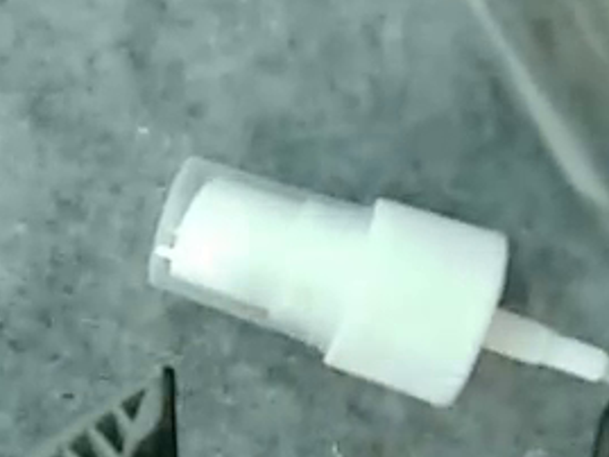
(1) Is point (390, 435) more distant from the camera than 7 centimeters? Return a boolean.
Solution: true
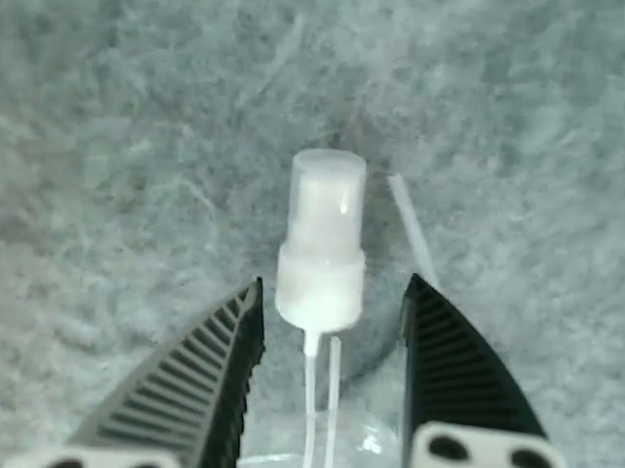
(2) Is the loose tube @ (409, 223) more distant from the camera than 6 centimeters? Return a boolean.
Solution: true
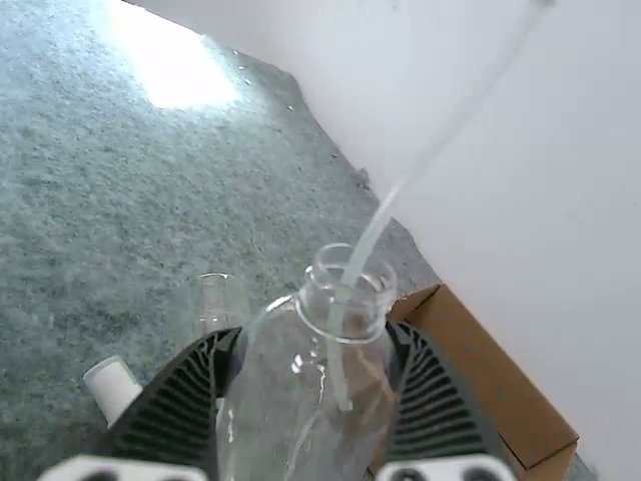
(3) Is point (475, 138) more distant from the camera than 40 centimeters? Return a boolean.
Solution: true
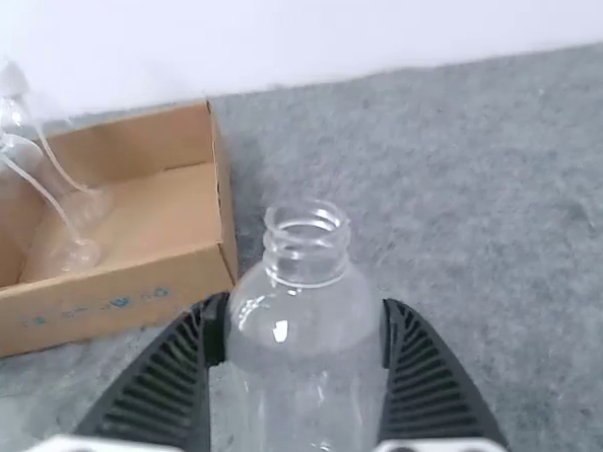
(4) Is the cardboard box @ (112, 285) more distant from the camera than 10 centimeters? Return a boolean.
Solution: true
